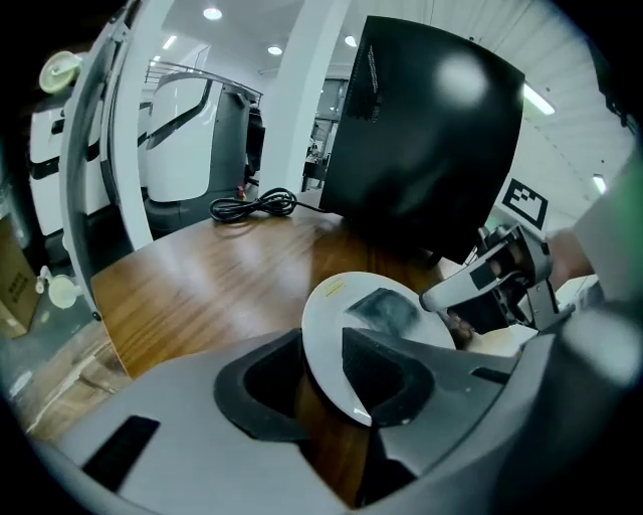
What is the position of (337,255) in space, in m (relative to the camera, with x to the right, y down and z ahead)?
(0.020, -0.001, 0.244)

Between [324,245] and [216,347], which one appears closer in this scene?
[216,347]

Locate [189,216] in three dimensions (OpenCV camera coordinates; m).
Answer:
(-1.035, -0.305, 0.917)

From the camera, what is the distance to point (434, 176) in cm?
23.3

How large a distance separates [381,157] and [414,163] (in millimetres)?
64

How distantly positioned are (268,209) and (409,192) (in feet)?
0.942

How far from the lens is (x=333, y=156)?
0.276 metres

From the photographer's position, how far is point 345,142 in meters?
0.255

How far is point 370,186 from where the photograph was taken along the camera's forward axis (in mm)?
283

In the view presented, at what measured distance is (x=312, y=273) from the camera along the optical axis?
198 mm

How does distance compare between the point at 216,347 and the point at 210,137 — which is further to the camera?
the point at 210,137

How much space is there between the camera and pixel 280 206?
31.3 centimetres

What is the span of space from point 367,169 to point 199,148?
4.031 ft

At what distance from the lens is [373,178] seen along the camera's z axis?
274mm

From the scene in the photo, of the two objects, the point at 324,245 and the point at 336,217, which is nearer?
the point at 324,245

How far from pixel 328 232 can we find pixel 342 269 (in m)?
0.110

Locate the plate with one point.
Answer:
(337, 301)

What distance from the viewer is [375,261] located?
26.2 cm
